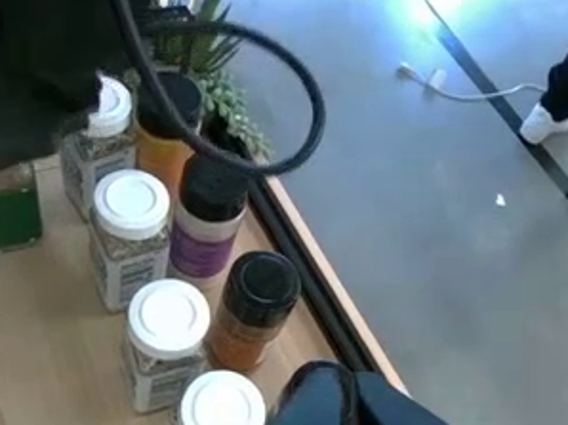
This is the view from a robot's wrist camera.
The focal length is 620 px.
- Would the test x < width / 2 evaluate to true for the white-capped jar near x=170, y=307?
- yes
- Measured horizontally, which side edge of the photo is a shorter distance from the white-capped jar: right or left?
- left
